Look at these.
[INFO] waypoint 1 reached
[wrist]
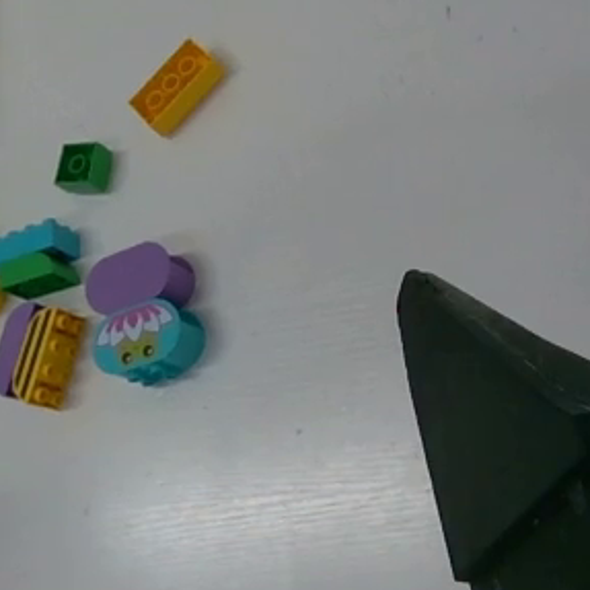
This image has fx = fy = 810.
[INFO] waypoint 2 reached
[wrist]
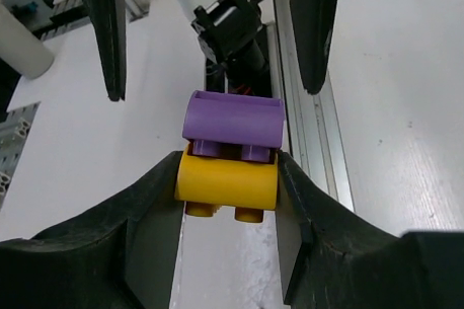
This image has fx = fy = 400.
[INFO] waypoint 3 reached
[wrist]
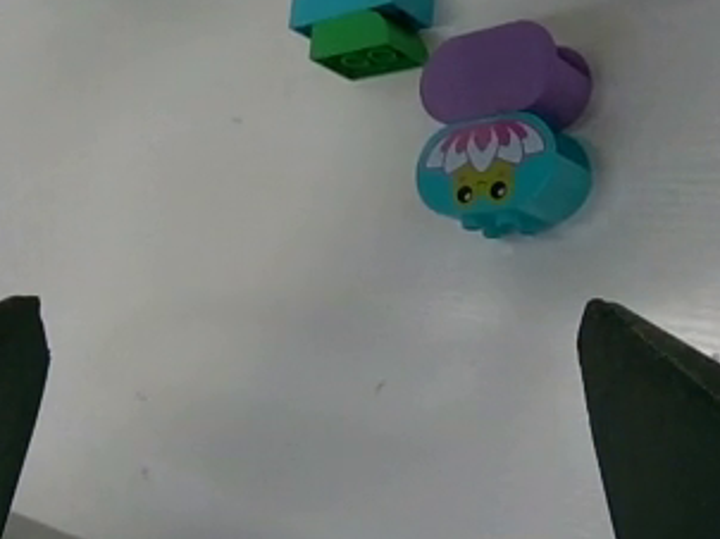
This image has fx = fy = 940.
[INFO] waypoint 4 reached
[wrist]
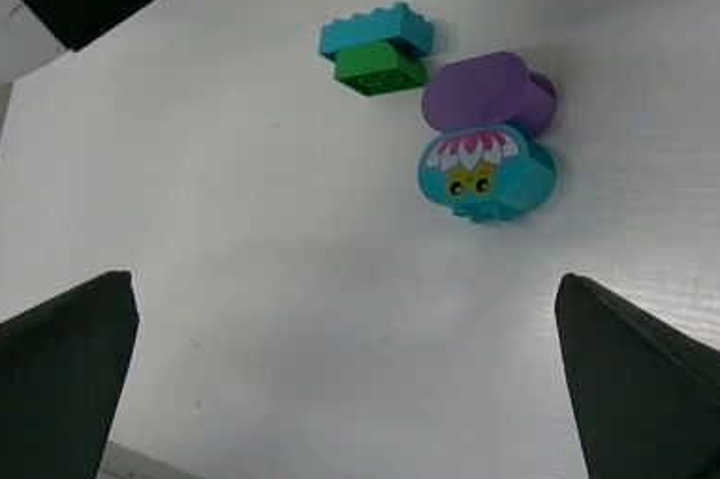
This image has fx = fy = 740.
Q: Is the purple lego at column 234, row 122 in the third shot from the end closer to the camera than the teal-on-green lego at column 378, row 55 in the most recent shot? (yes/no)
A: yes
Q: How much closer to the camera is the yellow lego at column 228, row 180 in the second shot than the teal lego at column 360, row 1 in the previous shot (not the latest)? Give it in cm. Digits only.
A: 30.4
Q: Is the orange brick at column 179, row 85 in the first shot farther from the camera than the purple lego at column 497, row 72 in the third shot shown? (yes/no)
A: yes
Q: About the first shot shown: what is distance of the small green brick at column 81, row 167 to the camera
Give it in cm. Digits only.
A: 57.6
